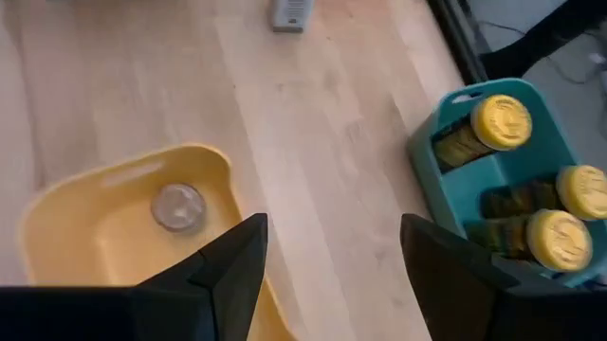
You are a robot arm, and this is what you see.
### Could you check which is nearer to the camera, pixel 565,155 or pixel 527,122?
Pixel 527,122 is closer.

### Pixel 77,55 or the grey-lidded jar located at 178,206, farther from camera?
Pixel 77,55 is more distant.

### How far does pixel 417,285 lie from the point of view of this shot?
Somewhere near 0.092 metres.

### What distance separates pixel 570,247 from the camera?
Estimated at 0.247 metres.

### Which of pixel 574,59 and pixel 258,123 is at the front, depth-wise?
It looks like pixel 258,123 is nearer.

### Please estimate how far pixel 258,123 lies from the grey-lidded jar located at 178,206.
I get 0.135 metres.

